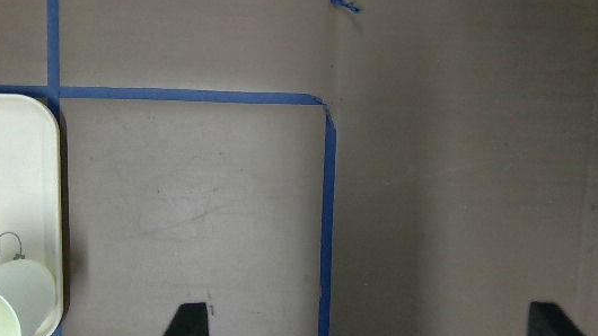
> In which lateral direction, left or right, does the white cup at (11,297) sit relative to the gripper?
Left, that's it.
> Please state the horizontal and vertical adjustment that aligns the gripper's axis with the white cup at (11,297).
The gripper should go 0.25m to the left and 0.10m down.
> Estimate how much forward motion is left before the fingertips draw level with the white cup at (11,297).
Around 0.22m to go.
